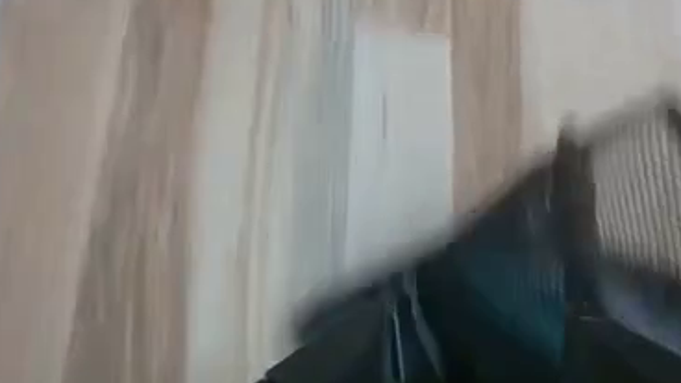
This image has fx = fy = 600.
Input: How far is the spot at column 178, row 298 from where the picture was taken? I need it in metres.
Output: 0.21 m
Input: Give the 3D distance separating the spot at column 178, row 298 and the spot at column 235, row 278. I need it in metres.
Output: 0.02 m
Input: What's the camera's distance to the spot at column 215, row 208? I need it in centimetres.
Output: 22 cm
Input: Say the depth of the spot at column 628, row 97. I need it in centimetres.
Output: 28 cm
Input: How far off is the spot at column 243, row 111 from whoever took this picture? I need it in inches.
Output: 9 in
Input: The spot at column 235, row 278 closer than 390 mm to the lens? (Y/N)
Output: Y
